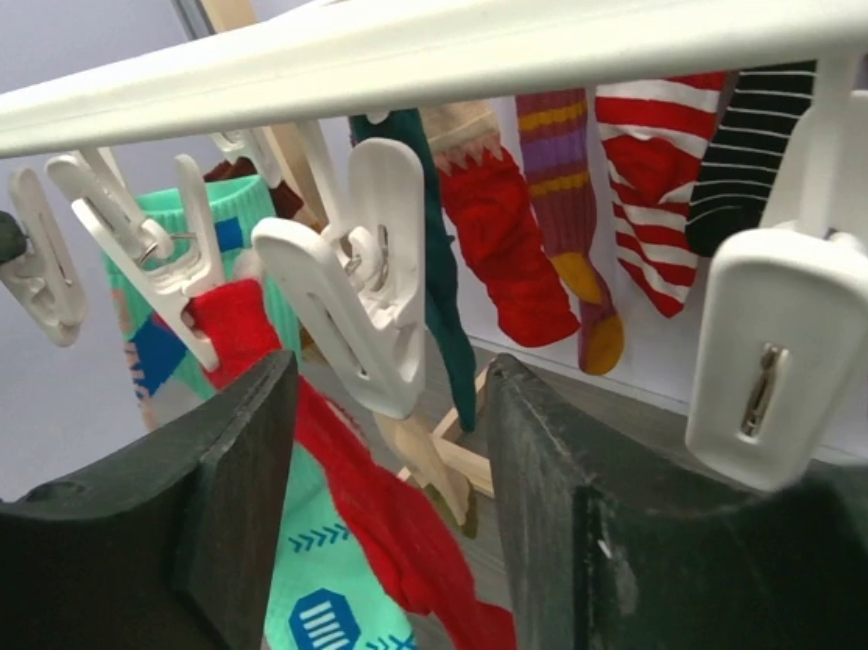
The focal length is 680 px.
lateral offset of the red-and-white striped sock near <653, 113> from the gripper fingers in mm? Answer: 165 millimetres to the right
how far away is the black striped sock near <740, 167> from the camera in this shot
Report lengths in mm. Answer: about 405 millimetres
Along the gripper's pointing direction, would the red-and-white striped sock near <653, 113> lie beyond a 200 millimetres advance? (yes/no) Answer: yes
Is the gripper more to the left than the black striped sock near <740, 167> is? (yes/no) Answer: yes
